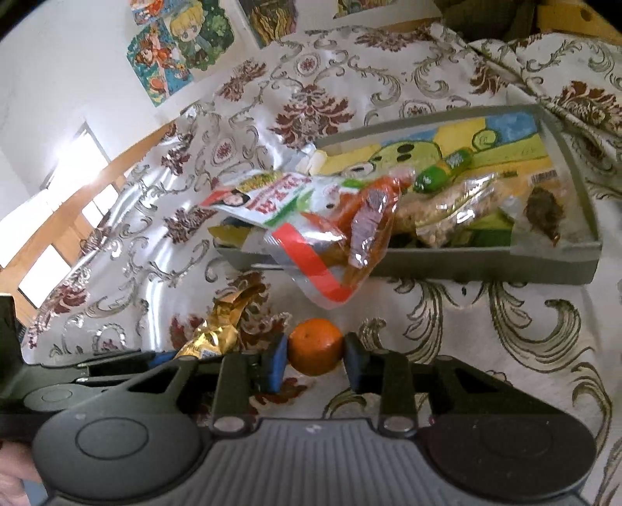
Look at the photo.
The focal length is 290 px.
Prompt: depth of the orange fruit at [316, 346]
Roughly is fine.
Response: about 0.13m

Prompt: Estimate how far the orange fruit at [316, 346] lies from the grey tray at [486, 265] in the physical scene. Roughly is fine.
Response: about 0.11m

Prompt: What is the depth value of pixel [142, 290]? Roughly is fine.
Response: about 0.28m

Prompt: Pixel [425, 111] is how far from the camera? Roughly is fine.
Response: about 0.39m

Prompt: Hey, which is nearer the camera, pixel [318, 238] or the grey tray at [486, 265]?
Response: the grey tray at [486, 265]

Prompt: Pixel [477, 373]: less than 0.03m from camera? True or false?
Response: false

Prompt: How far back from the lens is pixel [147, 229]? Roughly is fine.
Response: about 0.42m

